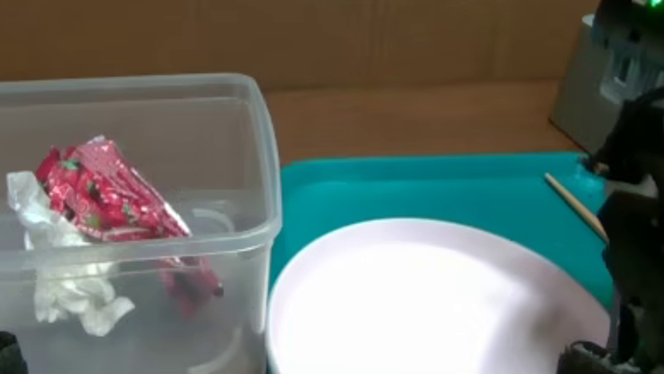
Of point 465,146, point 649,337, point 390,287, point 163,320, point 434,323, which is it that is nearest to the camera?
point 649,337

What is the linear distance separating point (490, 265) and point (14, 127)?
0.32 meters

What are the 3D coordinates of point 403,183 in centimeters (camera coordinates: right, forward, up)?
(5.7, 44.9, 0.3)

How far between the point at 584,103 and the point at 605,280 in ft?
0.72

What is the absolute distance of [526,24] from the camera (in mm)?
627

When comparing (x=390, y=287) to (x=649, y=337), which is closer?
(x=649, y=337)

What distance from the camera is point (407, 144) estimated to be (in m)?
0.52

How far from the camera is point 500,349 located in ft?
1.00

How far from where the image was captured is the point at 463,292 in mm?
341

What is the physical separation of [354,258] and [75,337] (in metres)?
0.17

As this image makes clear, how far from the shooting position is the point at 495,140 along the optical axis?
1.745 feet

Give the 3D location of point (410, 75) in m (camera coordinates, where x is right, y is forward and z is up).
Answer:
(0.089, 0.636, 0.127)

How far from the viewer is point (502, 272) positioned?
14.03 inches

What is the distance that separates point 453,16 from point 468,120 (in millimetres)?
125

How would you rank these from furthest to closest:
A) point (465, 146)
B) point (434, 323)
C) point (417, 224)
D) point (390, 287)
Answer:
1. point (465, 146)
2. point (417, 224)
3. point (390, 287)
4. point (434, 323)

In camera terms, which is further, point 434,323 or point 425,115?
point 425,115

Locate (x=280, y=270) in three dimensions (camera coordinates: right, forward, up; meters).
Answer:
(-0.033, 0.352, -0.053)

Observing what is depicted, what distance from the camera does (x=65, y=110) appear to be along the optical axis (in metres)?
0.35

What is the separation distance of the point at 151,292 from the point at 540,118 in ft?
1.52

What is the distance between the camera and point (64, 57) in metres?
0.56

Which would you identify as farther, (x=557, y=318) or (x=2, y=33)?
(x=2, y=33)

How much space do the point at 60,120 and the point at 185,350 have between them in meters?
0.19

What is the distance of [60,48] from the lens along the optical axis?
55.6cm
